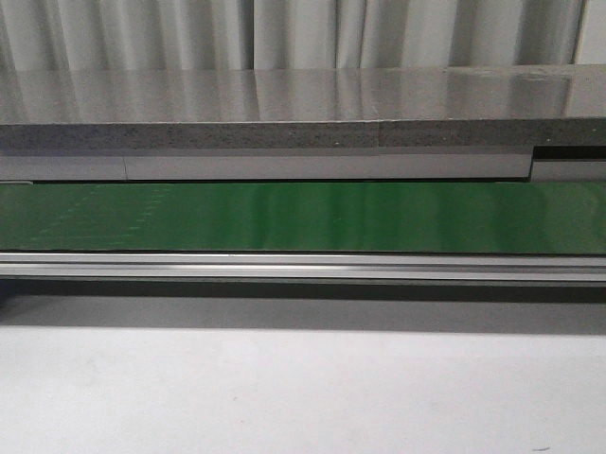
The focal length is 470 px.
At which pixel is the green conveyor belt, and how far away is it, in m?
(403, 217), 0.405 m
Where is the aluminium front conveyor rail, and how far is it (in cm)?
(13, 265), 37.6 cm
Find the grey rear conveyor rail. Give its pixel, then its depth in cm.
(571, 164), 66.9 cm
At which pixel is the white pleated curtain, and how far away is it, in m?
(36, 35), 1.260 m
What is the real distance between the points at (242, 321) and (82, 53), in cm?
115.5
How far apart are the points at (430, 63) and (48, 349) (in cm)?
112.5
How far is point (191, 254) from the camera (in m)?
0.362
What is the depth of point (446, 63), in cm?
120.4
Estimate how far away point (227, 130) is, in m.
0.654
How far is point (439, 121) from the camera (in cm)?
63.7
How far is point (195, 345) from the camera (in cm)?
36.1
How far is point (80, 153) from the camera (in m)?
0.697
